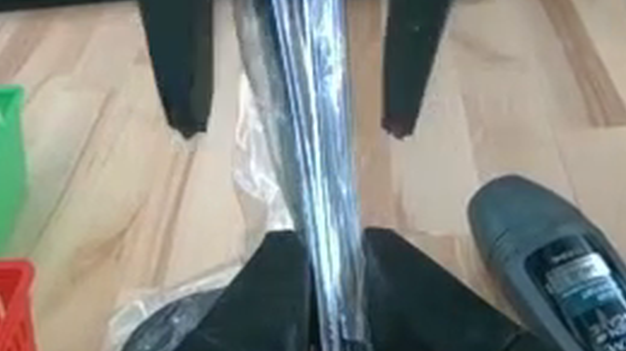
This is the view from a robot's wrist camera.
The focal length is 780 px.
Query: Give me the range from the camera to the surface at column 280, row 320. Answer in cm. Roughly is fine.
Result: Roughly 8 cm
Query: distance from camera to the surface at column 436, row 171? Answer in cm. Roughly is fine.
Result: Roughly 42 cm
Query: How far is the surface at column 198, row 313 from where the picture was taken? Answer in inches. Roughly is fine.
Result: Roughly 14 in
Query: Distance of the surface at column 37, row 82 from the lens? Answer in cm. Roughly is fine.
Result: Roughly 54 cm
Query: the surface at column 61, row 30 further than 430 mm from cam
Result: Yes
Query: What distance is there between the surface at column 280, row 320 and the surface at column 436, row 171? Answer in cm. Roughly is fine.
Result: Roughly 35 cm
